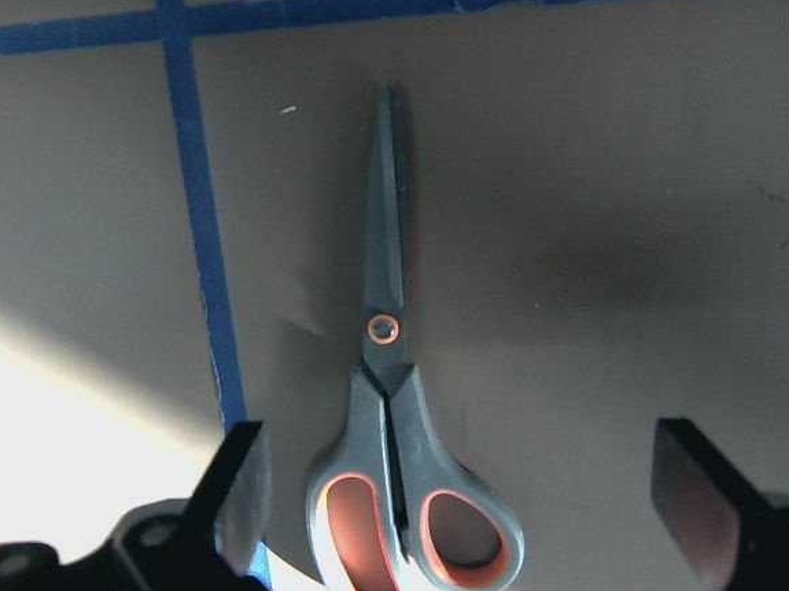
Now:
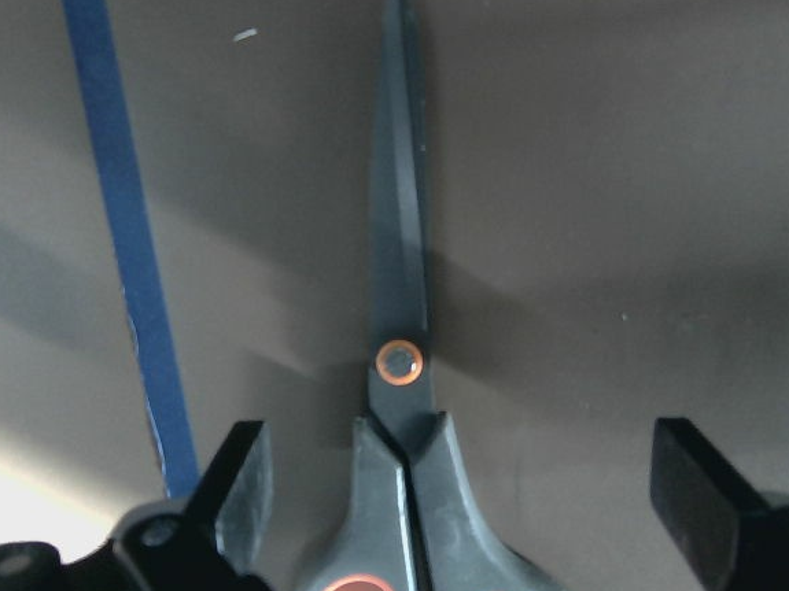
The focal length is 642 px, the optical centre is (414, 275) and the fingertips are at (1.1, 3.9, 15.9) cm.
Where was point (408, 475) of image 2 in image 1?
[387, 404]
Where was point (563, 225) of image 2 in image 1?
[496, 242]
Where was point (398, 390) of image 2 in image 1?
[382, 347]
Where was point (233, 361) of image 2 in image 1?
[271, 325]
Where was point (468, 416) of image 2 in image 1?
[430, 365]
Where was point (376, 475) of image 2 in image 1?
[365, 404]
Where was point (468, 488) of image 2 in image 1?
[428, 416]
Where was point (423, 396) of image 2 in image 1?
[399, 352]
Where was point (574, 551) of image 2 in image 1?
[502, 465]
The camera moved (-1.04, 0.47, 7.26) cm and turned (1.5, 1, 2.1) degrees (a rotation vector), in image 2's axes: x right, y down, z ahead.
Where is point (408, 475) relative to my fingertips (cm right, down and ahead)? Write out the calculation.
Same point in image 1: (387, 404)
Lens distortion: small
Without the rotation = (387, 404) rotated by (-1.5, -1, -2.1) degrees = (381, 423)
Shift in y = 423 - 475 = -52 px
Pixels from centre = 423 - 275 = 148 px
Depth = (focal length * move down - pixels from centre * move ahead) / shift = (642 * 0.47 - 148 * 7.26) / (-52) = (301.74 - 1074.48) / (-52) = -772.74 / (-52) = 14.9 cm
Right of the camera = (x - centre x) * depth / focal length = (408 - 414) * 14.9 / 642 = -0.1 cm
Down from the camera = (y - centre y) * depth / focal length = (475 - 275) * 14.9 / 642 = 4.6 cm
From the fingertips = (right, down, depth) - fingertips = (-0.1, 4.6, 14.9) - (1.1, 3.9, 15.9) = (-1.2, 0.7, -1.0) cm
Between the fingers? yes
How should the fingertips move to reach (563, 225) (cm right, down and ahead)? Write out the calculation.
Same point in image 1: (496, 242)
Lens distortion: small
Without the rotation = (496, 242) rotated by (-1.5, -1, -2.1) degrees = (484, 256)
Shift in x = 484 - 563 = -79 px
Pixels from centre = 484 - 414 = 70 px
Depth = (focal length * move right - pixels from centre * move ahead) / shift = (642 * (-1.04) - 70 * 7.26) / (-79) = (-667.68 - 508.2) / (-79) = -1175.88 / (-79) = 14.9 cm
Right of the camera = (x - centre x) * depth / focal length = (563 - 414) * 14.9 / 642 = 3.5 cm
Down from the camera = (y - centre y) * depth / focal length = (225 - 275) * 14.9 / 642 = -1.2 cm
From the fingertips = (right, down, depth) - fingertips = (3.5, -1.2, 14.9) - (1.1, 3.9, 15.9) = (2.4, -5.1, -1.0) cm
Between the fingers? no
